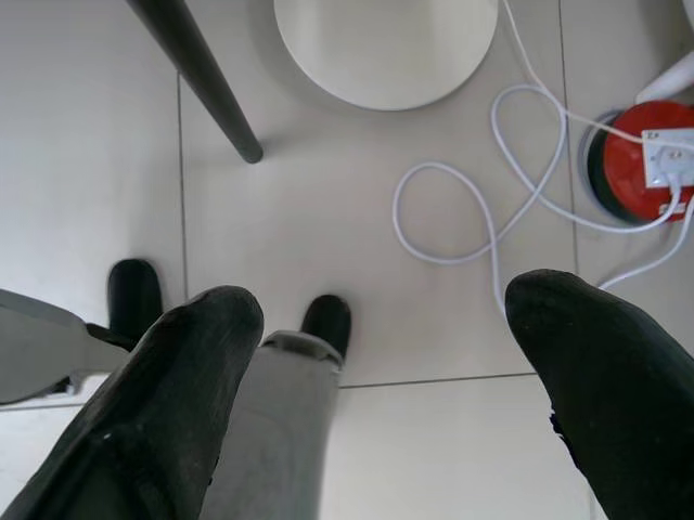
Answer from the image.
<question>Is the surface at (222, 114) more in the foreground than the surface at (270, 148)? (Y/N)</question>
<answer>Y</answer>
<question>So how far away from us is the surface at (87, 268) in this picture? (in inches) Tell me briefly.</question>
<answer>The camera is 24.4 inches from the surface at (87, 268).</answer>
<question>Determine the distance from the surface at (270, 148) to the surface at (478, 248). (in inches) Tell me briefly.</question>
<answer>Best guess: 13.4 inches.</answer>
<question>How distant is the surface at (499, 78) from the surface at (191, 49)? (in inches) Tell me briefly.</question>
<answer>Around 20.1 inches, point to point.</answer>
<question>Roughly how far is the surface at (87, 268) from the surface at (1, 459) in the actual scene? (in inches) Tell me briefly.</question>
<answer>About 11.3 inches, straight-line.</answer>
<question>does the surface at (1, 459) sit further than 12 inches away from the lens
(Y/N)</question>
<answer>Y</answer>
